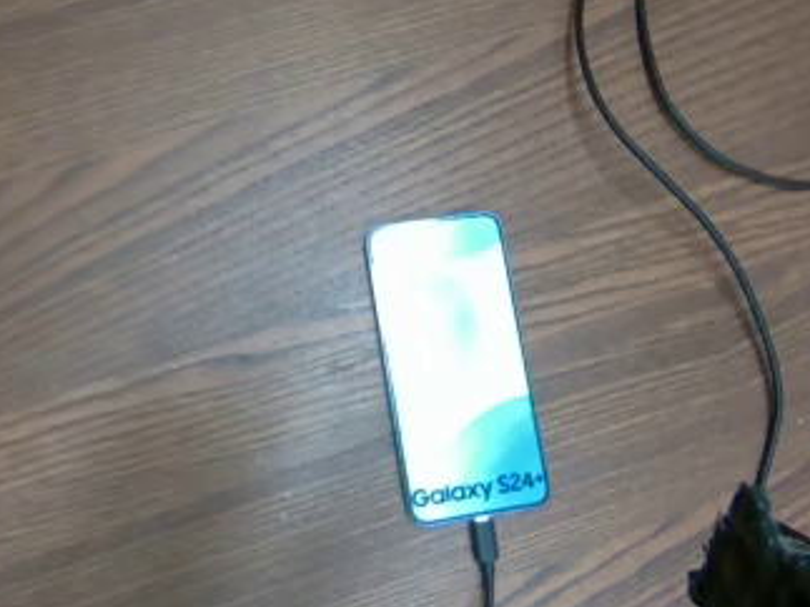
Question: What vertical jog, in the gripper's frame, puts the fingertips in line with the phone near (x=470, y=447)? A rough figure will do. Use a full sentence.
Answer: The up/down move of the end effector in its own frame that lines it up with the phone near (x=470, y=447) is 20 centimetres down.

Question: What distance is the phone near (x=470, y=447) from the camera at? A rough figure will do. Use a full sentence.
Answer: The phone sits 43 centimetres from the camera.

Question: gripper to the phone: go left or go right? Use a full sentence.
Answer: Horizontally, the phone is offset from the gripper to the right.

